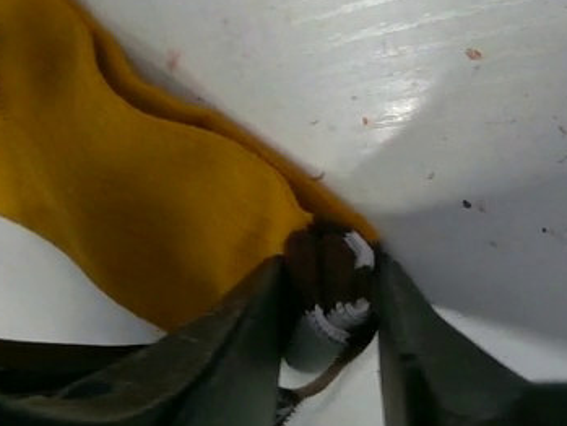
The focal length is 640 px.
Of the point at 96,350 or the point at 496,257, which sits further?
the point at 96,350

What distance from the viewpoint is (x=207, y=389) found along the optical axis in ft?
0.258

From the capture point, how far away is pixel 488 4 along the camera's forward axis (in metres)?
0.106

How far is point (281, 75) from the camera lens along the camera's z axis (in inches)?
5.42

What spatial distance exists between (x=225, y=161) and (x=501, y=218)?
0.065m

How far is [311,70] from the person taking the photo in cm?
13.3

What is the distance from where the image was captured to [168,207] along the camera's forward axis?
172 mm

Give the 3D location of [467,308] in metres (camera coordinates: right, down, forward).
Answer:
(0.041, 0.021, 0.141)

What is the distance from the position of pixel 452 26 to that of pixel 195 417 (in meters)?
0.079

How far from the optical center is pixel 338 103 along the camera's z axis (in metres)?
0.133

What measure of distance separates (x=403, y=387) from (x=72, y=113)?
127 mm

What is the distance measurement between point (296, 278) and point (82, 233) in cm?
8.1

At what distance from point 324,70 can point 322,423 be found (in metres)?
0.111

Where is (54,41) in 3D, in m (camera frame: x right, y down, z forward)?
(-0.057, -0.043, 0.164)

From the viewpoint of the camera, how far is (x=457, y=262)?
136 mm

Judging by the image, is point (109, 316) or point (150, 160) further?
point (109, 316)

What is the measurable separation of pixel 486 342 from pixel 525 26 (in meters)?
0.073

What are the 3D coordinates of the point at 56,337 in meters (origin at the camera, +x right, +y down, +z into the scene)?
(-0.086, 0.047, 0.256)

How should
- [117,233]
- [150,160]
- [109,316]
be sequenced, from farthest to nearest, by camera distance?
[109,316]
[117,233]
[150,160]

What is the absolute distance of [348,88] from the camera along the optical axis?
0.428ft

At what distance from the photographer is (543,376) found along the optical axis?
13.9 cm

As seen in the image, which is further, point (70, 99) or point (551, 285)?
point (70, 99)

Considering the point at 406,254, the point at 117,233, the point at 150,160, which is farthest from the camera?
the point at 117,233
